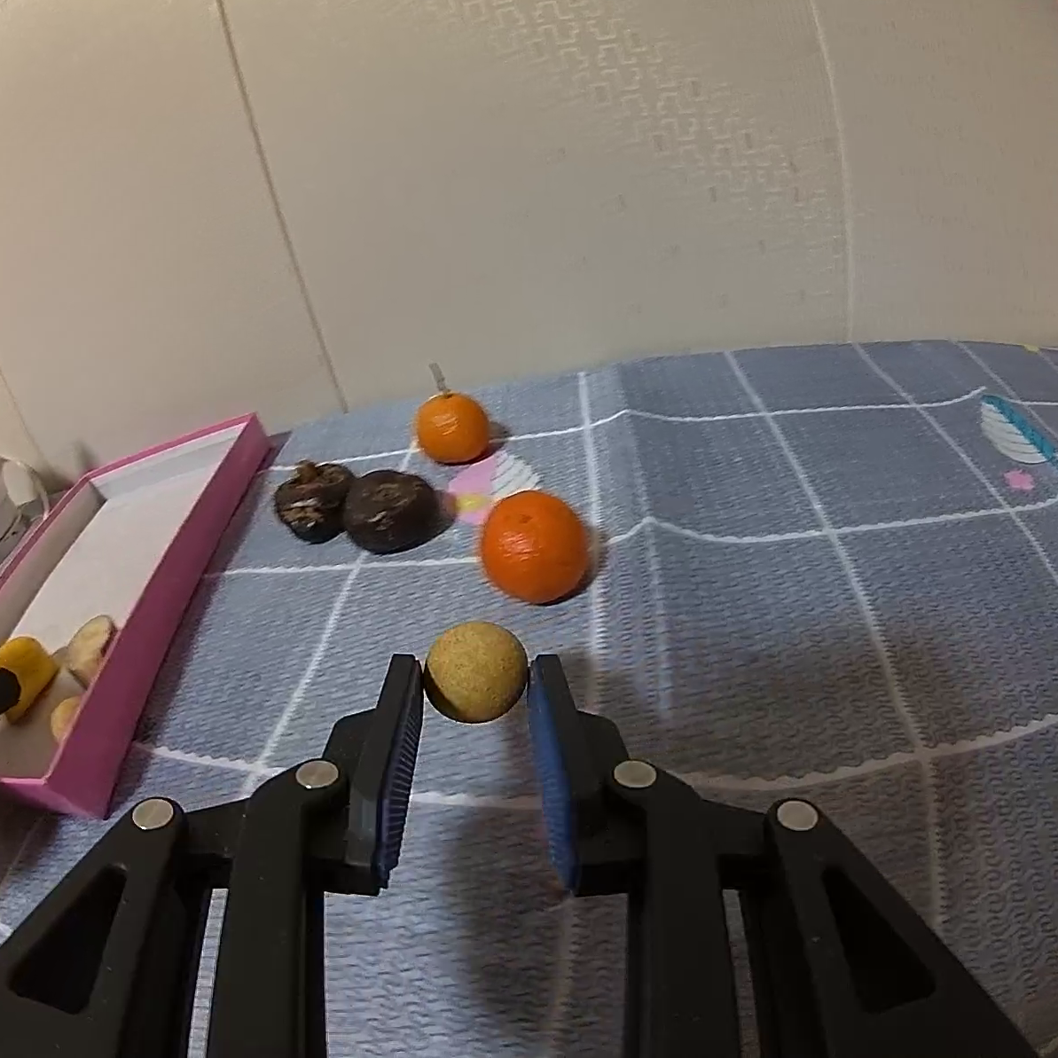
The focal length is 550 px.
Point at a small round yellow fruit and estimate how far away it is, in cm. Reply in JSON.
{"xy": [477, 663], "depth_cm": 11.2}
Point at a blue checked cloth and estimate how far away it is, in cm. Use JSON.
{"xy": [837, 603], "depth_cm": 15.8}
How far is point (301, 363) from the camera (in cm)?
38.9
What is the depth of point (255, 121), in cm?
27.7
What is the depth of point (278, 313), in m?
0.365
